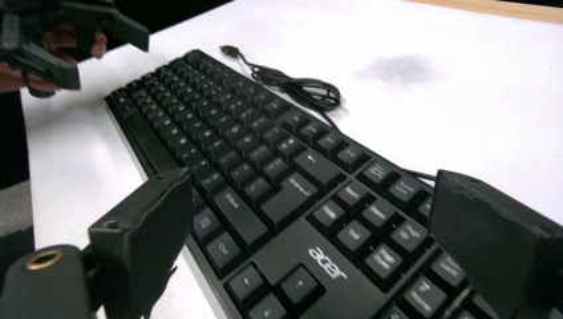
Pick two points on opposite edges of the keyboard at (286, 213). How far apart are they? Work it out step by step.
Physical size ≈ 12.8 cm
Opposite edges: (198, 264), (384, 158)
Size in the image = √((384 − 198)² + (264 − 158)²) = 214 px
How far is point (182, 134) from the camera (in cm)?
24.4
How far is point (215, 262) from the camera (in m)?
0.156
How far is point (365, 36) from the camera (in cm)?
35.4
